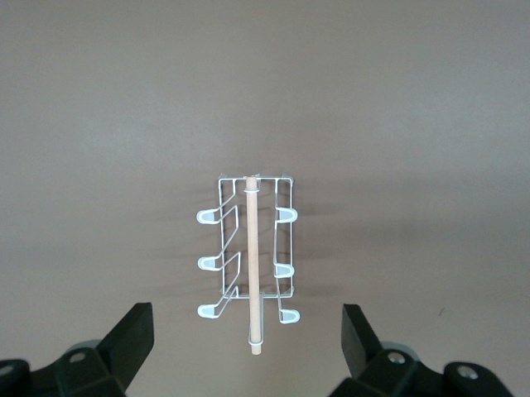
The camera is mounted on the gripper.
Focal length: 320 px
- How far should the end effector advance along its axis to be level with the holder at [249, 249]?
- About 26.3 cm, forward only.
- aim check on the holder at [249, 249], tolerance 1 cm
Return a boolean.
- false
